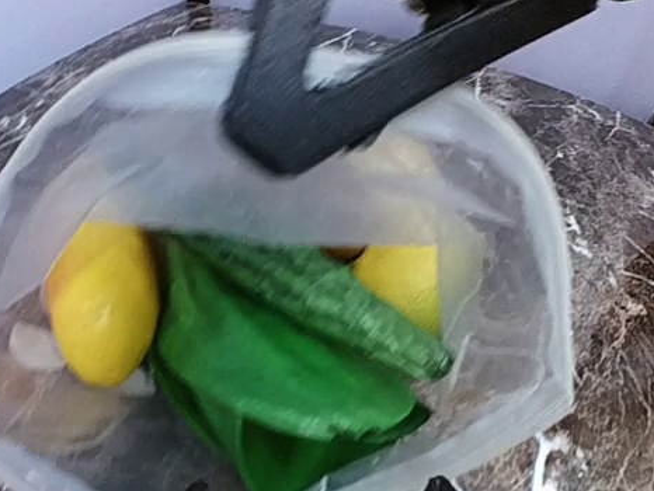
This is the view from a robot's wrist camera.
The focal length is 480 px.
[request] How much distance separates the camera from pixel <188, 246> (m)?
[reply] Roughly 0.189 m from the viewpoint.
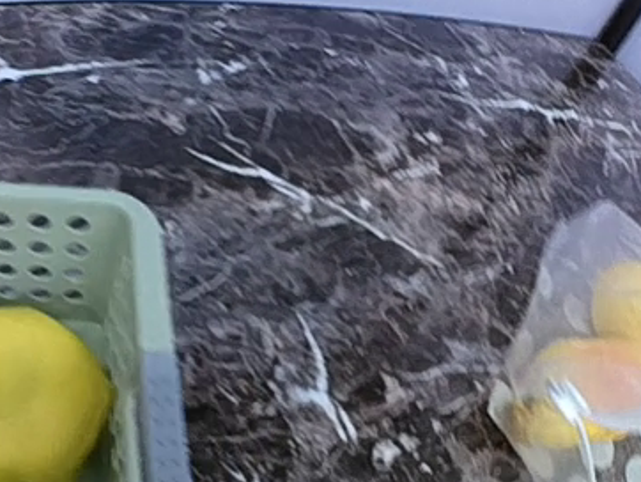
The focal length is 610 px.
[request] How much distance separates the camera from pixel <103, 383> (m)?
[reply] Roughly 0.203 m from the viewpoint.
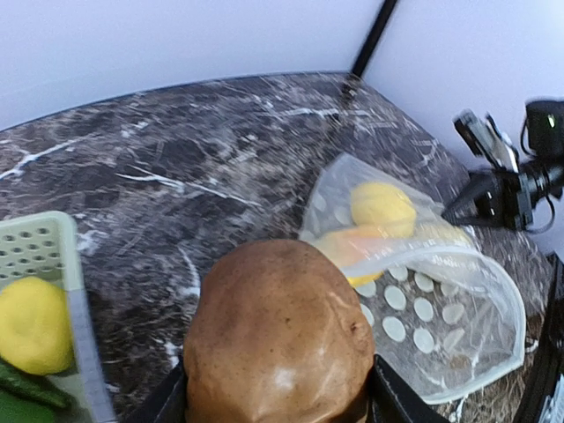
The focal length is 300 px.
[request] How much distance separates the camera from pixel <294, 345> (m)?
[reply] Roughly 0.071 m from the viewpoint.
